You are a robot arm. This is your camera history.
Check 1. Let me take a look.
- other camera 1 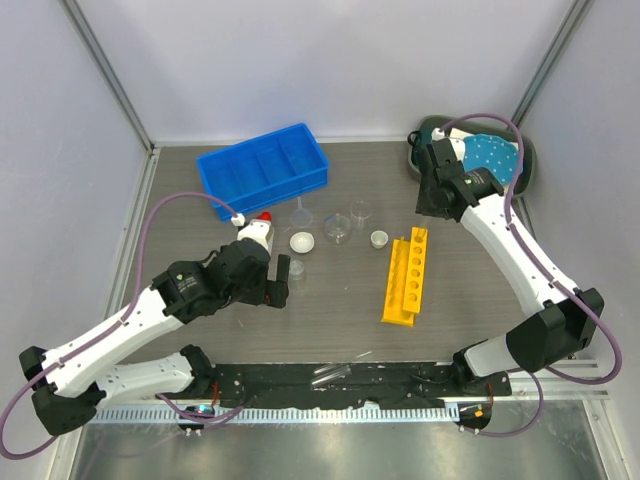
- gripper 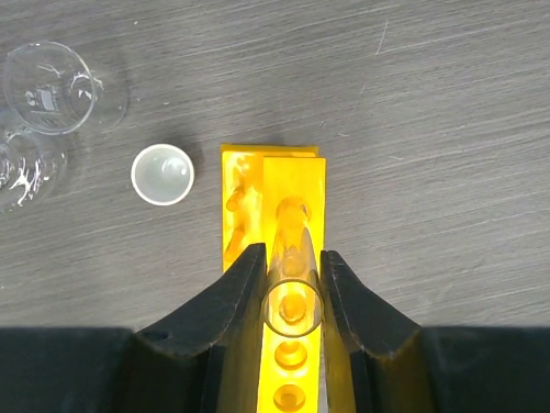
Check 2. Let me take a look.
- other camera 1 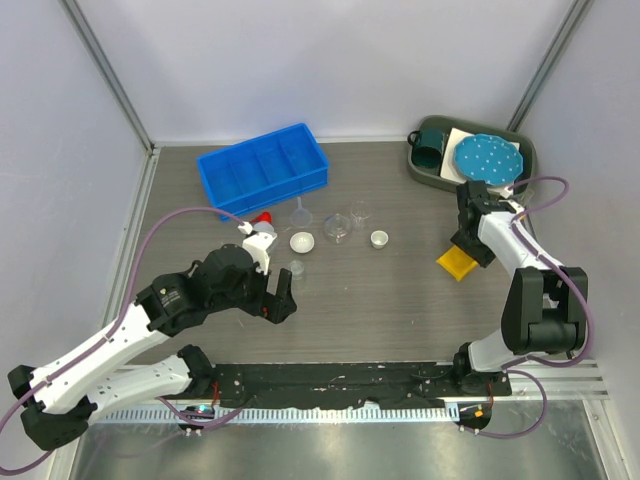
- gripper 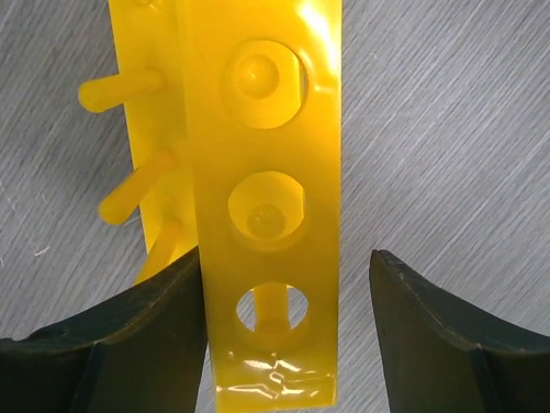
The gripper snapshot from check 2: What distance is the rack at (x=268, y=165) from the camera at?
0.111 m

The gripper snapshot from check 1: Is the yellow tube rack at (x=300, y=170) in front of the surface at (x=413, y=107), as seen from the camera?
yep

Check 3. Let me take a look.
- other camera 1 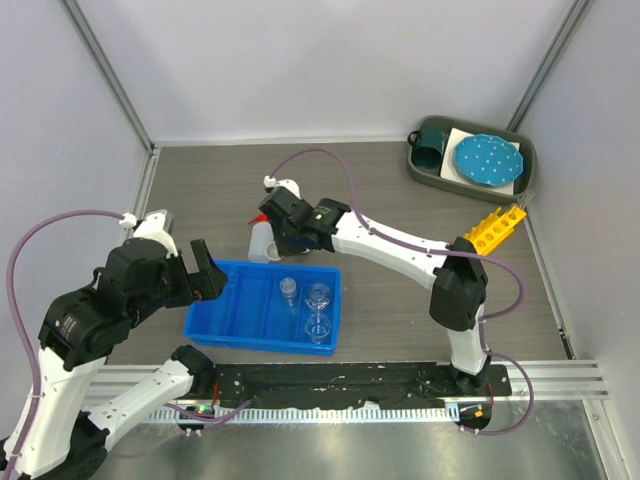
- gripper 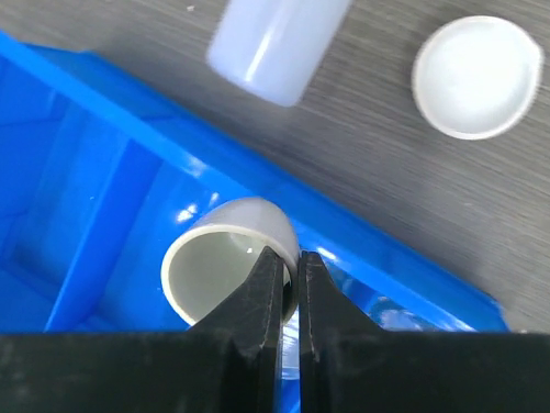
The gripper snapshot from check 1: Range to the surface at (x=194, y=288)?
0.372 m

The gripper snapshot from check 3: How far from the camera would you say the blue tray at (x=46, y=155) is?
0.327 m

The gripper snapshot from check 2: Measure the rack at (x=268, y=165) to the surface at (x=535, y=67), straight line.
0.160 m

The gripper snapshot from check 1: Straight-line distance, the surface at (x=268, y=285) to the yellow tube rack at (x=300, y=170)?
0.088 m

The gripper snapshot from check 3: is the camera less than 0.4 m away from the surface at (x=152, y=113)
yep

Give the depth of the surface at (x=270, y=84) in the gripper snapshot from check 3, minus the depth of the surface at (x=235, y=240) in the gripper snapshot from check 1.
-0.060 m

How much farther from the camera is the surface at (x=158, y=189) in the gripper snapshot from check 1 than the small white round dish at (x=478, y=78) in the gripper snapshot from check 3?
0.103 m

